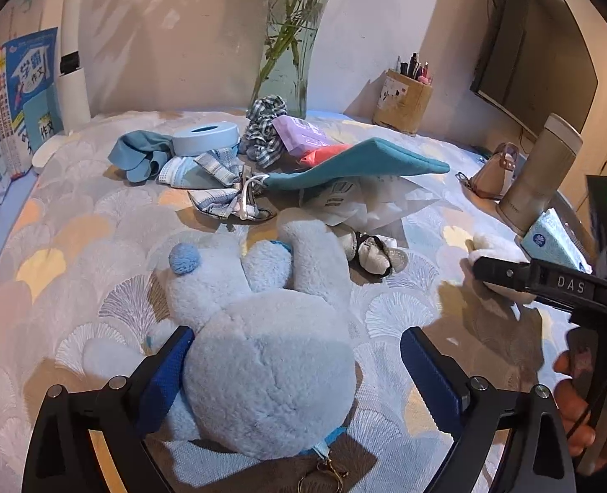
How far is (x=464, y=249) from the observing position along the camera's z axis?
0.751ft

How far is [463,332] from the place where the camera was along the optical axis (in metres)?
0.159

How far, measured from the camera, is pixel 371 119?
0.481 meters

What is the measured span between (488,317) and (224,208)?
0.755 feet

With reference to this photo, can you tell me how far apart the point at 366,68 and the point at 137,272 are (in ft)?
1.630

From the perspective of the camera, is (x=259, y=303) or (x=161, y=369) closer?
(x=161, y=369)

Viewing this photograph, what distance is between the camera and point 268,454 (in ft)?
0.219

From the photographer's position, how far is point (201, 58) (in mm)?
306

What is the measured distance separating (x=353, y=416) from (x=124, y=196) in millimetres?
236

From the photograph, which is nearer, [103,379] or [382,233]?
[103,379]

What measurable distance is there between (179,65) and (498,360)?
539mm

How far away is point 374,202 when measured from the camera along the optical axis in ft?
0.540

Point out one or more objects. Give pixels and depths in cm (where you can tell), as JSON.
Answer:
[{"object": "dark screen", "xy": [540, 60]}, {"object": "pen holder", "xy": [403, 102], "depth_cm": 38.7}, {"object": "counter", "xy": [70, 236]}, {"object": "glass vase", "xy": [288, 64]}]

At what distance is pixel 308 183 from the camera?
171 mm

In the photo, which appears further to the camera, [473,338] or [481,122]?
[481,122]

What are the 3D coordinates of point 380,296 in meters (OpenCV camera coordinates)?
(0.052, 0.034, 0.167)

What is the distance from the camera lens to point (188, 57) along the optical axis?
296mm

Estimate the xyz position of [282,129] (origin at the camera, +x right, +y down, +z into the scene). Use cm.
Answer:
(-1.9, -10.8, 21.9)
